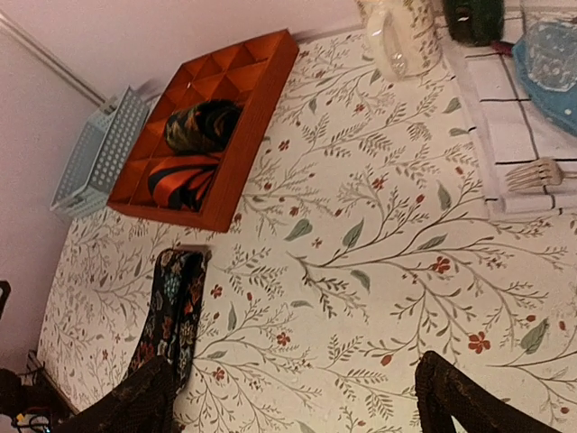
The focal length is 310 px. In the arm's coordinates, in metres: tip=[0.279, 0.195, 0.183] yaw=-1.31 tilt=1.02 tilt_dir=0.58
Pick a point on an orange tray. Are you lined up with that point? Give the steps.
Orange tray: pixel (247, 72)
Spot straight below the gripper: (390, 363)
Gap right in the picture ≈ -0.136 m
Gap up in the picture ≈ 0.410 m
Picture right, in the arm's axes = (cos(yaw), sin(yaw)) = (cos(-1.31), sin(-1.31)) = (0.258, -0.966)
Picture up, in the arm's axes = (-sin(yaw), cos(yaw)) = (0.966, 0.258)
Move = gap right × picture right + gap up × picture up = -0.136 × (0.258, -0.966) + 0.410 × (0.966, 0.258) = (0.361, 0.237) m
New position = tip + move = (0.279, 0.195) + (0.361, 0.237) = (0.640, 0.432) m
Distance to move = √(0.361² + 0.237²) = 0.432 m
Lined up (within 0.02 m)? 0.432 ≥ 0.02, so no
